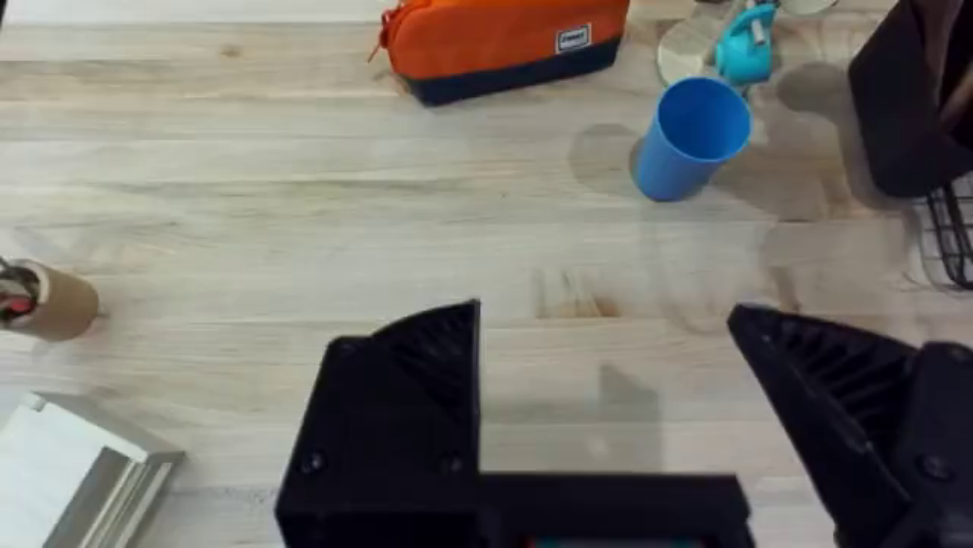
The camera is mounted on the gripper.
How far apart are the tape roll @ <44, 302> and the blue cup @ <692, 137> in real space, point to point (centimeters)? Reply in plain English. Measured in 3D, the distance from the tape roll @ <44, 302> to the blue cup @ <692, 137> is 57.2 centimeters.
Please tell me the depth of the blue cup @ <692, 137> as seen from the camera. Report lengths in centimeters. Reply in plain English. In camera coordinates, the blue cup @ <692, 137> has a depth of 50.3 centimeters.
